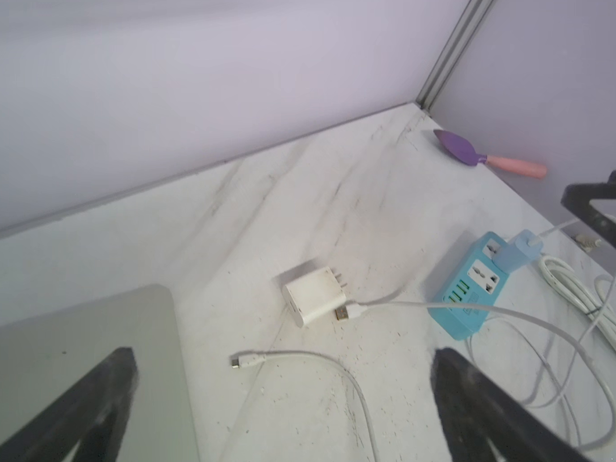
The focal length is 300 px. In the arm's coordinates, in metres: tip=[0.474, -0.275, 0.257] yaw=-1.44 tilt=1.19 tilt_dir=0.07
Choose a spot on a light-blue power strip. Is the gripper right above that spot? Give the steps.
Light-blue power strip: at (475, 283)
Spot straight below the gripper: (248, 437)
Gap right in the image ≈ 0.280 m
Gap up in the image ≈ 0.151 m
Image right, in the arm's axes = (cos(yaw), sin(yaw)) = (cos(-1.44), sin(-1.44)) = (0.130, -0.991)
Image up, in the arm's axes = (-sin(yaw), cos(yaw)) = (0.991, 0.130)
Move = gap right * image right + gap up * image up = 0.280 * (0.130, -0.991) + 0.151 * (0.991, 0.130) = (0.186, -0.258) m
Target = tip + move = (0.474, -0.275) + (0.186, -0.258) = (0.660, -0.533) m
Distance to move = sqrt(0.186^2 + (-0.258)^2) = 0.318 m
Lined up (within 0.02 m)? 0.318 >= 0.02, so no
